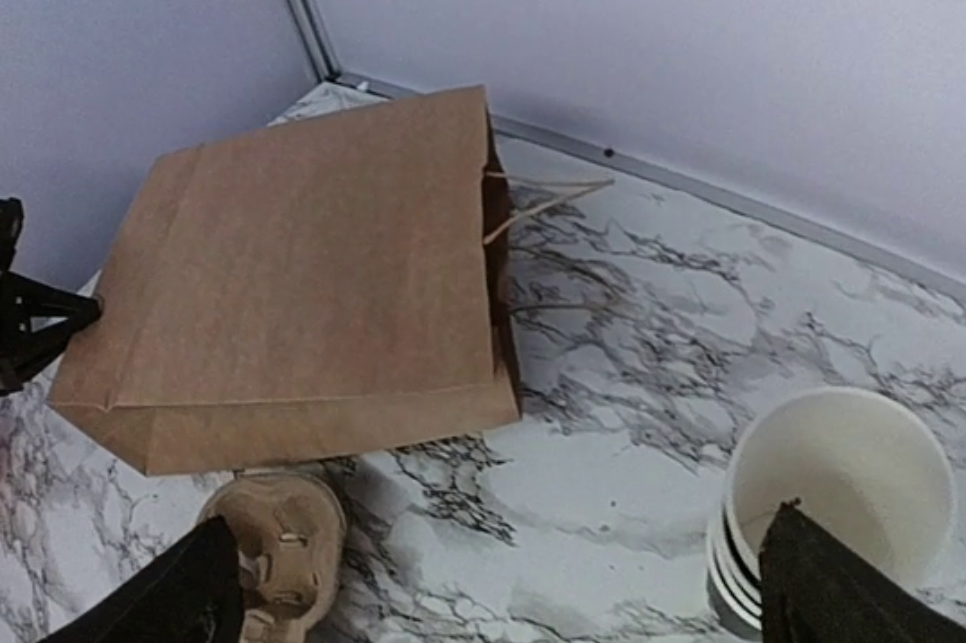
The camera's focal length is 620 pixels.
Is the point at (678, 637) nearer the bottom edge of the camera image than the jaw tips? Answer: Yes.
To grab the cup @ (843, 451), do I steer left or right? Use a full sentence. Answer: The cup @ (843, 451) lies to the gripper's right.
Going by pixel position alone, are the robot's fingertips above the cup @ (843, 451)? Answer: No.
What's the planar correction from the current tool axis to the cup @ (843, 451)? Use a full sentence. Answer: The in-plane displacement from the gripper axis to the cup @ (843, 451) amounts to 142 mm to the right and 84 mm down.
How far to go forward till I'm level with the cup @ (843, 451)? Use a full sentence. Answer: The gripper's remaining advance to be level with the cup @ (843, 451) is 96 mm.
